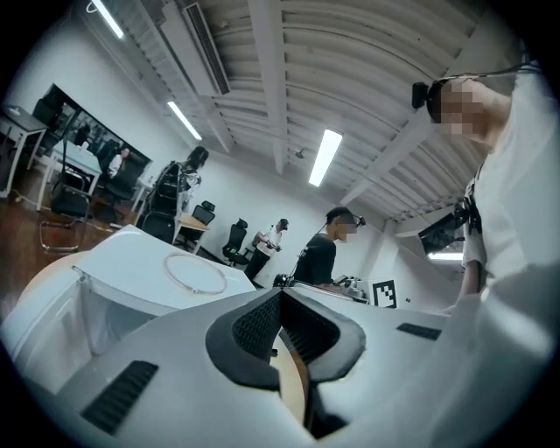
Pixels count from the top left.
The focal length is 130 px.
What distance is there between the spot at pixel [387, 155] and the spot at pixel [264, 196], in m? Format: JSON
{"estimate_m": 2.58}
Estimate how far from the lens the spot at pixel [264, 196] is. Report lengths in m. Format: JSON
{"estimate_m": 3.19}
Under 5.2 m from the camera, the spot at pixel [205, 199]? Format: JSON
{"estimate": true}
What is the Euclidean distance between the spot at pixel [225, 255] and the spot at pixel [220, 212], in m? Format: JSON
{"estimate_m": 1.21}
